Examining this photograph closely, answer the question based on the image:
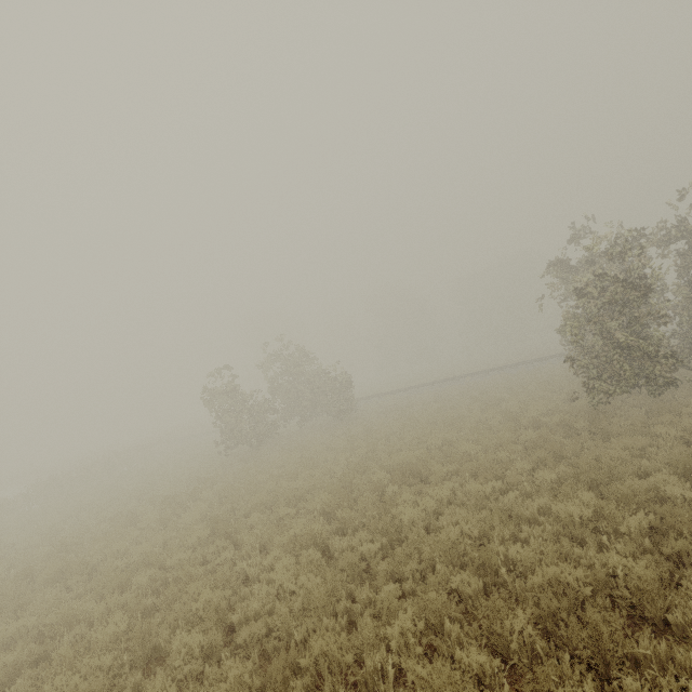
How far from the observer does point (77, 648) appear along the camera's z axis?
19.7ft

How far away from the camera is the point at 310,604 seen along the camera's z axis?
583cm

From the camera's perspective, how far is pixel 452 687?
370 cm

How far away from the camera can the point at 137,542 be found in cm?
1124

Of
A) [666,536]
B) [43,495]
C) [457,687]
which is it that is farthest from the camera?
[43,495]

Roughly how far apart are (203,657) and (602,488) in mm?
8055

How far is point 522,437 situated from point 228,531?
9.53m

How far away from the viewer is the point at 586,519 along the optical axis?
612 cm

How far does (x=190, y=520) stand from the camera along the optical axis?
11430 mm

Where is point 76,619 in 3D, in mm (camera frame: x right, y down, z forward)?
(-5991, 6063, 7684)

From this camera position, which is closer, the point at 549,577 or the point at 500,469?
the point at 549,577

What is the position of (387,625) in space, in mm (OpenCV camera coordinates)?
(608, 4080, 5051)

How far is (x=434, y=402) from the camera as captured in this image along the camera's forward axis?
2334 cm

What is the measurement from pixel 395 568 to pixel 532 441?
6.87 metres

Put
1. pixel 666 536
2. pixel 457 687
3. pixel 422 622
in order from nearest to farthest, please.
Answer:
pixel 457 687, pixel 422 622, pixel 666 536

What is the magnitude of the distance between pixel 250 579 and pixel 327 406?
57.4ft

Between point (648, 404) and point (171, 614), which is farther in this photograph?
point (648, 404)

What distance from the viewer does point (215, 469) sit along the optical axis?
18000mm

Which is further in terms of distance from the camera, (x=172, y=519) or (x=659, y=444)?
(x=172, y=519)

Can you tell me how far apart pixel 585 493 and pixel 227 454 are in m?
19.1

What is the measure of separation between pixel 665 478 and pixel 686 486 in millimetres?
304
